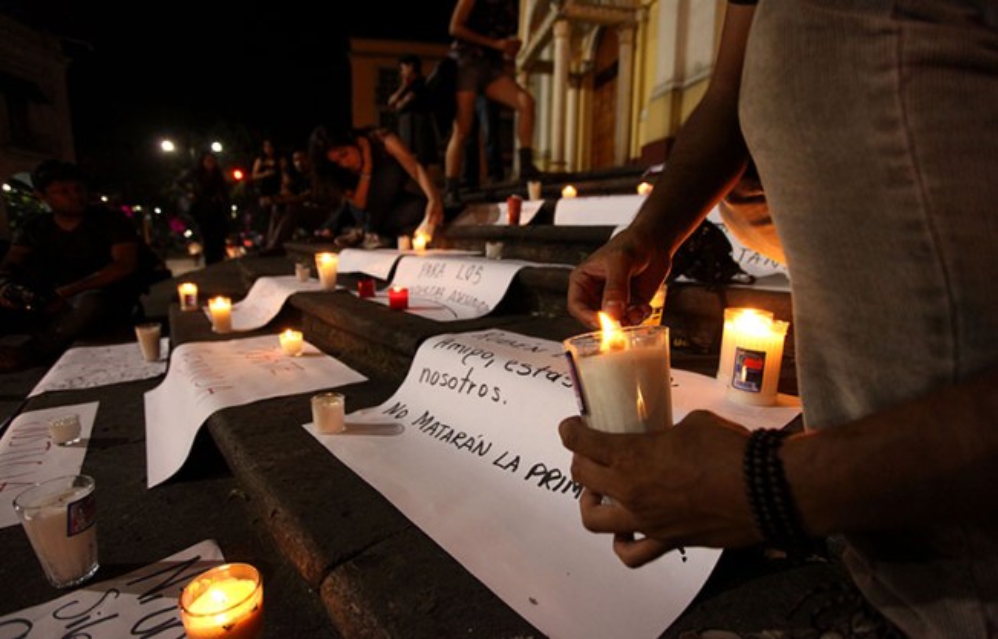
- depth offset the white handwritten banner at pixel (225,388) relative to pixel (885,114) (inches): 28.4
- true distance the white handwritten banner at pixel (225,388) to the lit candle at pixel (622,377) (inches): 33.8
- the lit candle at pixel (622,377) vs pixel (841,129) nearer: pixel (841,129)
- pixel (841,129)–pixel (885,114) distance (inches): 0.8
